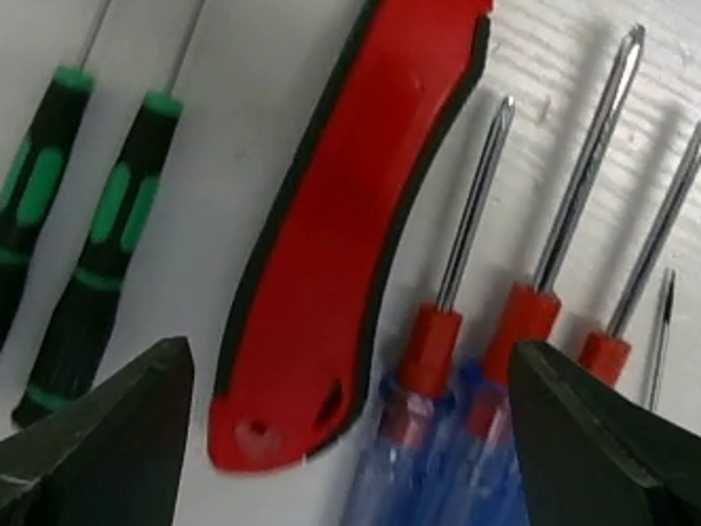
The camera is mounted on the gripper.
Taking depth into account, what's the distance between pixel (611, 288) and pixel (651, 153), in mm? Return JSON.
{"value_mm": 37}
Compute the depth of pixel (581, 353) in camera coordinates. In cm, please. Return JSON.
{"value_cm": 22.0}
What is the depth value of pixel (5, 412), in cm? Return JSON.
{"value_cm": 23.5}
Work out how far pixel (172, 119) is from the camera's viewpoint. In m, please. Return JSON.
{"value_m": 0.205}
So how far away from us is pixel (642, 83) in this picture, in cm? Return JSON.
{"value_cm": 20.5}
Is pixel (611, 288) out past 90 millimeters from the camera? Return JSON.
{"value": true}
